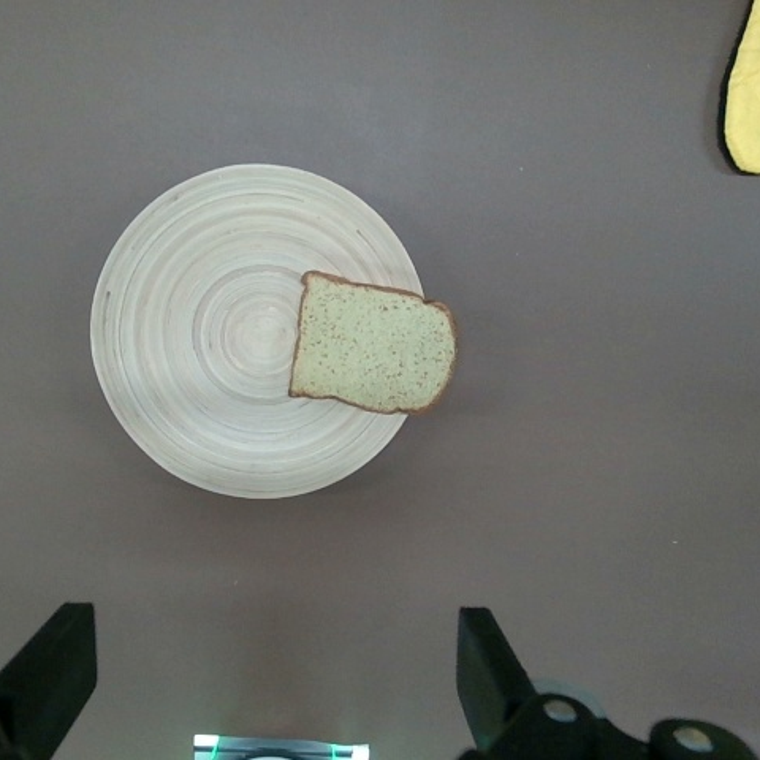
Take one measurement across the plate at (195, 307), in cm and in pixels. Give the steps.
Actual span: about 29.8 cm
Opposite edges: (230, 494), (275, 166)
Apparent span = sqrt((275 - 230)^2 + (494 - 166)^2) = 331 px
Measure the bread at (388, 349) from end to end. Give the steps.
Actual span: about 14.0 cm
Opposite edges: (298, 332), (454, 362)
Apparent span = sqrt((454 - 298)^2 + (362 - 332)^2) = 159 px
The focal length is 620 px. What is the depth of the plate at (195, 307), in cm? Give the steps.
Depth = focal length * actual span / apparent span = 620 * 29.8 / 331 = 55.8 cm
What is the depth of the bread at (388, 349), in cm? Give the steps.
Depth = focal length * actual span / apparent span = 620 * 14.0 / 159 = 54.6 cm
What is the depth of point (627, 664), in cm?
66.8
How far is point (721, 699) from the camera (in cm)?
67.9
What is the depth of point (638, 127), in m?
0.546
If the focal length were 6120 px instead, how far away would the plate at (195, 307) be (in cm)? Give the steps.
Depth = focal length * actual span / apparent span = 6120 * 29.8 / 331 = 551.0 cm
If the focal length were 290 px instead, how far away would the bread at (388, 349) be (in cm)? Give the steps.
Depth = focal length * actual span / apparent span = 290 * 14.0 / 159 = 25.5 cm
